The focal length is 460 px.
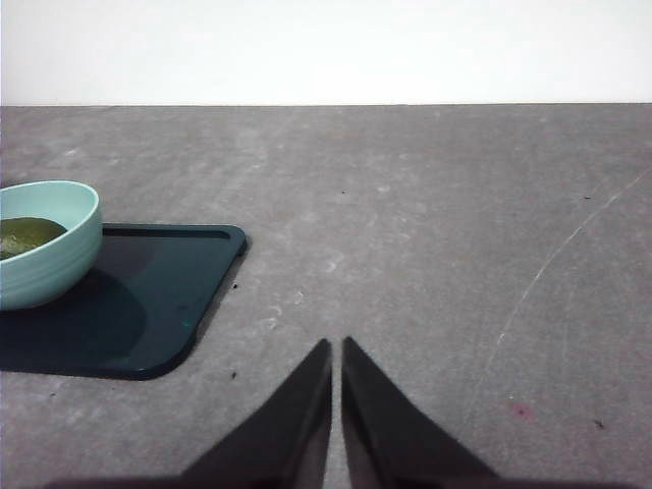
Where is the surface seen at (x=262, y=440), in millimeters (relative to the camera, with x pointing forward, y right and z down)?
(75, -12, 32)

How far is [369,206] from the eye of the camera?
0.431 meters

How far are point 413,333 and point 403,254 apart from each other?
8.8cm

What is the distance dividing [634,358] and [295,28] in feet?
1.918

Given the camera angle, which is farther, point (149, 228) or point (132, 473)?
point (149, 228)

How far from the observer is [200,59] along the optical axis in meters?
0.701

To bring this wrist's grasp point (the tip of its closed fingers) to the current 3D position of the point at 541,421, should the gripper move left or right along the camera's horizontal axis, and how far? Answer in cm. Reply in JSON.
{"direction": "right", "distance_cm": 10.3}

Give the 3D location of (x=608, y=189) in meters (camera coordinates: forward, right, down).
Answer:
(0.431, 0.256, -0.050)

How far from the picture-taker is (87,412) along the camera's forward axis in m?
0.254

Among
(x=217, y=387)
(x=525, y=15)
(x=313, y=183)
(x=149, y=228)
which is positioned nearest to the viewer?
(x=217, y=387)

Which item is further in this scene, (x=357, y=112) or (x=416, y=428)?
(x=357, y=112)

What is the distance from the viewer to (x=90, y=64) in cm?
73.3

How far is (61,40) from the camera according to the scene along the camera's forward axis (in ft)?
2.358

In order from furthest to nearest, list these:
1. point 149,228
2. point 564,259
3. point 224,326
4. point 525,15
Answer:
point 525,15 → point 149,228 → point 564,259 → point 224,326

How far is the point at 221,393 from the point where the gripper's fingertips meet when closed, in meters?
0.160

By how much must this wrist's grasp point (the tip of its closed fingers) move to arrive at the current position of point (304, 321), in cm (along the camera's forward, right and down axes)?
(18.0, -2.1, 2.2)

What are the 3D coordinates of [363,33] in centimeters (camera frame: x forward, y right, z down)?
(64.3, 4.0, -29.3)

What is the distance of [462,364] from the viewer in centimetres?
26.6

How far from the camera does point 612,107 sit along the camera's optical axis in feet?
2.024

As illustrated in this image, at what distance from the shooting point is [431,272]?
1.117ft

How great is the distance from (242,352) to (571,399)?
0.185 m

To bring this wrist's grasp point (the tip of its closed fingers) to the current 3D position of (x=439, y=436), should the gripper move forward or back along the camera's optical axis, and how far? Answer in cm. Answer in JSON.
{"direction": "back", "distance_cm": 4.7}

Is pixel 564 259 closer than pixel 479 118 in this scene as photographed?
Yes

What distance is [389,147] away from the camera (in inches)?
21.60

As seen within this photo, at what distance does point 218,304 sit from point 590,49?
0.589 metres

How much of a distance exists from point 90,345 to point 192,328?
0.064 m

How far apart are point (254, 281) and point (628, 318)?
250 millimetres
